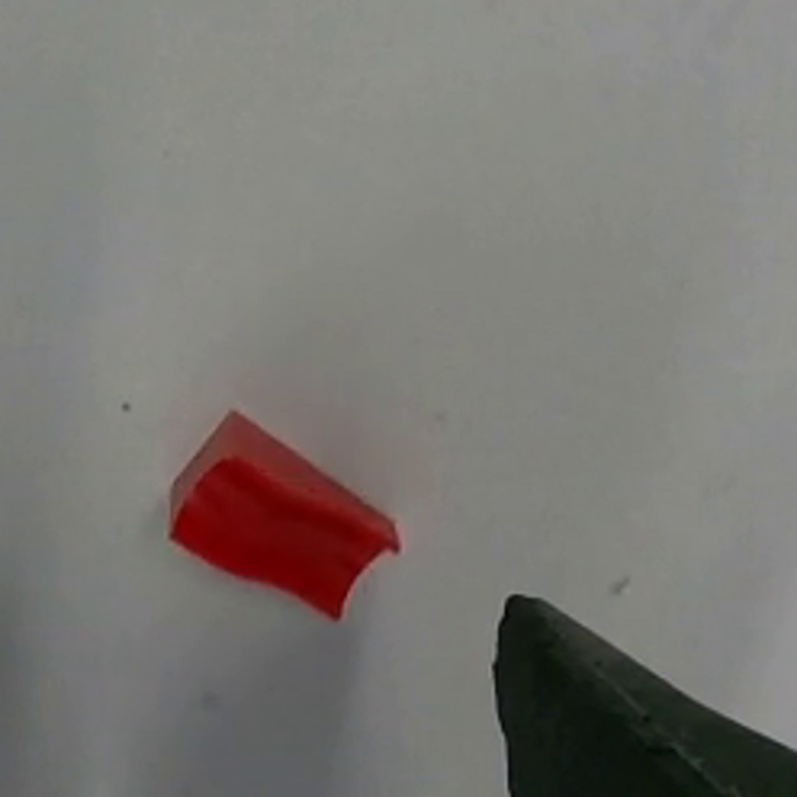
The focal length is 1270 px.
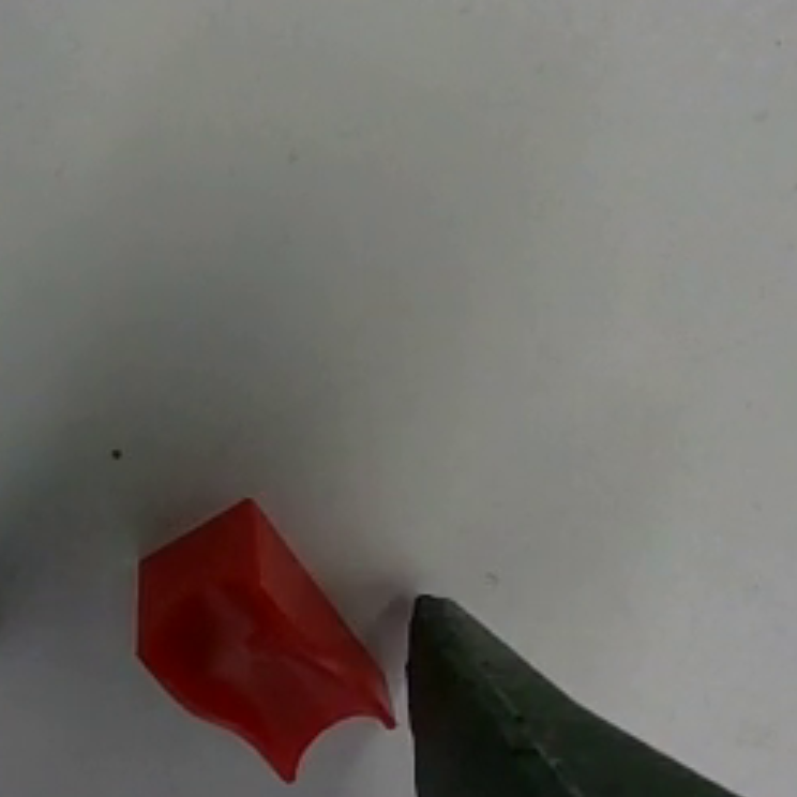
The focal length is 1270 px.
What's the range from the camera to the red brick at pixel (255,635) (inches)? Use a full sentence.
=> The red brick at pixel (255,635) is at a depth of 5.3 inches.
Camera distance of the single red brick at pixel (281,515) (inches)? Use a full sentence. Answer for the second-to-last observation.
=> The camera sees the single red brick at pixel (281,515) at a depth of 7.1 inches.
